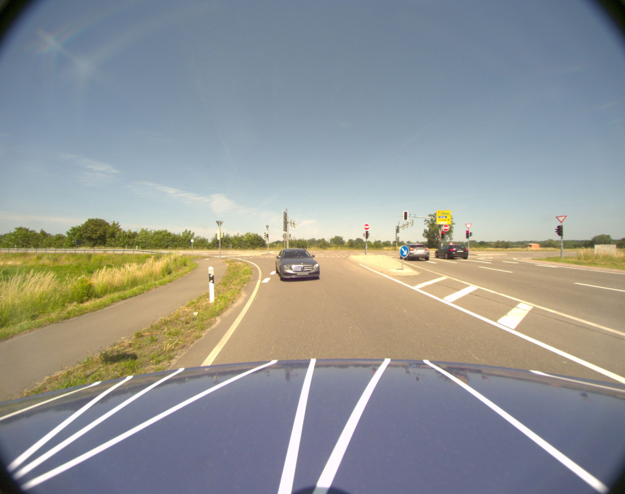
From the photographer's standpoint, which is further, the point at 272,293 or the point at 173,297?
the point at 173,297

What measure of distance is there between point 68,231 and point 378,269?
305ft

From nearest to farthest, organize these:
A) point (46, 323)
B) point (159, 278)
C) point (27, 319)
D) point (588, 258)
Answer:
point (46, 323) → point (27, 319) → point (159, 278) → point (588, 258)

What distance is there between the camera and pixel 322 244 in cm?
5775

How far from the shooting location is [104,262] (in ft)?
106

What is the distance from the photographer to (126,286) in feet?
32.7

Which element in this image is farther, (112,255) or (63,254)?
(63,254)

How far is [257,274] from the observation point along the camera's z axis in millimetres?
13823

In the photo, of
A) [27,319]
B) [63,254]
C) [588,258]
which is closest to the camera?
[27,319]

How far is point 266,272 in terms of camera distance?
14.3m

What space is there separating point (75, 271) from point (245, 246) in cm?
3537

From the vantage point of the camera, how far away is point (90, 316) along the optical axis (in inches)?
250

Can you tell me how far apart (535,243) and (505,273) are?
6463cm

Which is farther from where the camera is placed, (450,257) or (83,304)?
(450,257)

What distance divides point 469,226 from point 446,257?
14670 millimetres

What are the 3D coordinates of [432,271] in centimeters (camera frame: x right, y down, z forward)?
(674, 127, 1248)

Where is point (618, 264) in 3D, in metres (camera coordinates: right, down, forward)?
(19.78, 0.98, 14.23)

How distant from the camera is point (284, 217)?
3307 cm

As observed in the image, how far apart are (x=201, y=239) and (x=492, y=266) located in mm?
64377

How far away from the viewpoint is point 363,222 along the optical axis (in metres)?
31.8

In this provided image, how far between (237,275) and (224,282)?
232 centimetres

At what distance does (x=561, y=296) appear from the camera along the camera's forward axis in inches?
253

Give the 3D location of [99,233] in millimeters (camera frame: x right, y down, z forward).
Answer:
(-61631, -4534, 63168)
